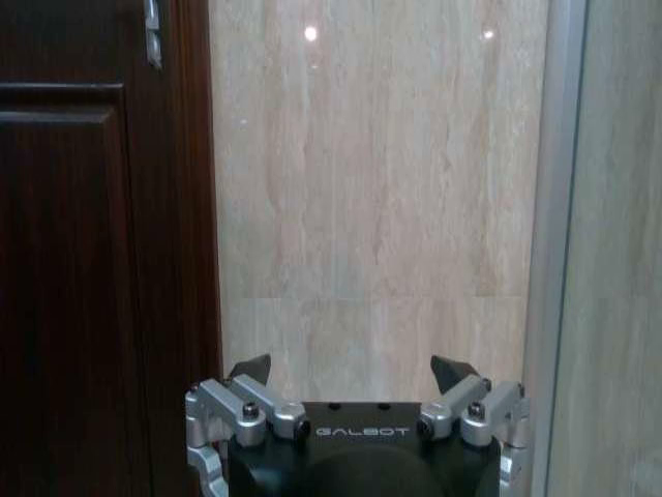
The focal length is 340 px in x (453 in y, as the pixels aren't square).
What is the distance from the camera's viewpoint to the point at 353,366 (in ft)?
1.776

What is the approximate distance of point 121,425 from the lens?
2.141 ft

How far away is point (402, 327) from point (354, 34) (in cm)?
34.2

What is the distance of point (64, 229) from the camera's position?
0.603 metres

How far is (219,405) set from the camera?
13.8 cm

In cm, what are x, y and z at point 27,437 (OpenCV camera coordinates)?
(-60.8, 27.1, 65.4)

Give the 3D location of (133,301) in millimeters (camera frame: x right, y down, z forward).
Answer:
(-379, 67, 623)

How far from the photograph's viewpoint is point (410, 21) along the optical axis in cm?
48.8

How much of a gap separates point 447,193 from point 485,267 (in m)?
0.109

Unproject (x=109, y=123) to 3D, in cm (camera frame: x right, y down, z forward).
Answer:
(-39.9, -17.2, 58.3)

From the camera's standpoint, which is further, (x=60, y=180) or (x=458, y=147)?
(x=60, y=180)

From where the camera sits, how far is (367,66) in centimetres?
49.4

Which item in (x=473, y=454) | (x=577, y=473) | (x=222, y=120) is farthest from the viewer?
(x=577, y=473)

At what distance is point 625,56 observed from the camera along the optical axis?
0.481 m

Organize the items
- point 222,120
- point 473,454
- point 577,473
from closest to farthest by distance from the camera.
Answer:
point 473,454 < point 222,120 < point 577,473

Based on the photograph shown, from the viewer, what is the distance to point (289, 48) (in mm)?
489

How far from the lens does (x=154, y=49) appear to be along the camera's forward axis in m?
0.560

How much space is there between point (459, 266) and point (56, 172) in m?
0.708

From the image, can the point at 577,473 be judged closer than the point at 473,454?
No

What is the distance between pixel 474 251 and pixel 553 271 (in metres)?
0.116

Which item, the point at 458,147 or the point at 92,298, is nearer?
the point at 458,147

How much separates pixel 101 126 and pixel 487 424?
689 mm

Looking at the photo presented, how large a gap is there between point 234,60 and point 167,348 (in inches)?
16.31
